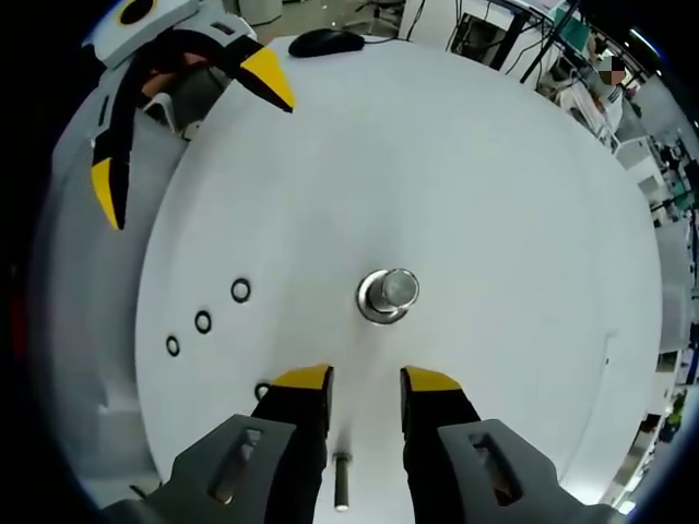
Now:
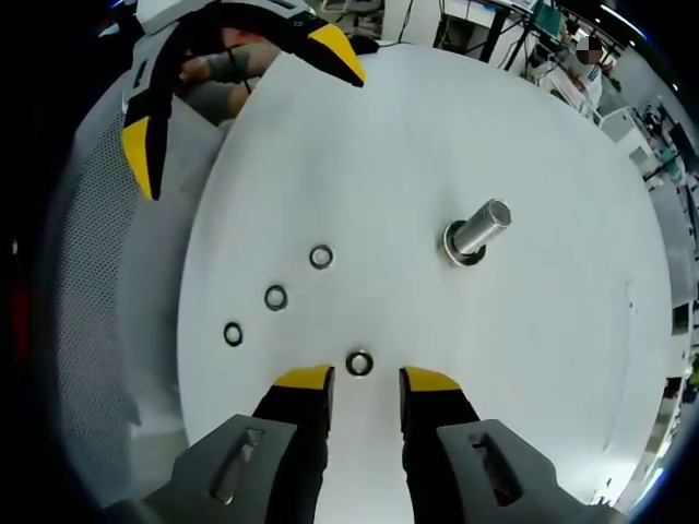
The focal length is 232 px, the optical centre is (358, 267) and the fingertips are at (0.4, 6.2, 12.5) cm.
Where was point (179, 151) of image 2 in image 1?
[145, 161]
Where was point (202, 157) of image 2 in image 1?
[164, 166]
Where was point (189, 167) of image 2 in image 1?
[153, 174]
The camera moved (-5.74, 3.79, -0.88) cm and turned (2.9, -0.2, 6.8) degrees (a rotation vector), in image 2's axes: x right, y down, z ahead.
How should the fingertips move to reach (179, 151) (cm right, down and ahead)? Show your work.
Match in image 1: (145, 161)
Lens distortion: too large to triangulate
Depth ~ 15.6 cm
Right of the camera ~ -17.6 cm
Down from the camera ~ -11.4 cm
From the fingertips = (right, down, depth) - fingertips = (-17.6, -11.4, 15.6) - (0.4, 6.2, 12.5) = (-18.0, -17.6, 3.1) cm
Between the fingers? no
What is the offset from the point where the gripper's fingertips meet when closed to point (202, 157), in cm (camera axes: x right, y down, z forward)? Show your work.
Match in image 1: (164, 166)
Lens distortion: large, but it has little effect on this depth
Without the rotation = (164, 166) rotated by (-2.9, 0.2, -6.8) degrees = (159, 203)
Disparity in y = 203 - 157 = 46 px
Pixels from centre = 203 - 267 = -64 px
Depth = (focal length * move down - pixels from centre * move ahead) / disparity = (232 * 3.79 - (-64) * (-0.88)) / 46 = (879.28 - 56.32) / 46 = 822.96 / 46 = 17.9 cm
Right of the camera ~ -15.9 cm
Down from the camera ~ -11.2 cm
From the fingertips = (right, down, depth) - fingertips = (-15.9, -11.2, 17.9) - (0.4, 6.2, 12.5) = (-16.3, -17.4, 5.4) cm
Between the fingers? no
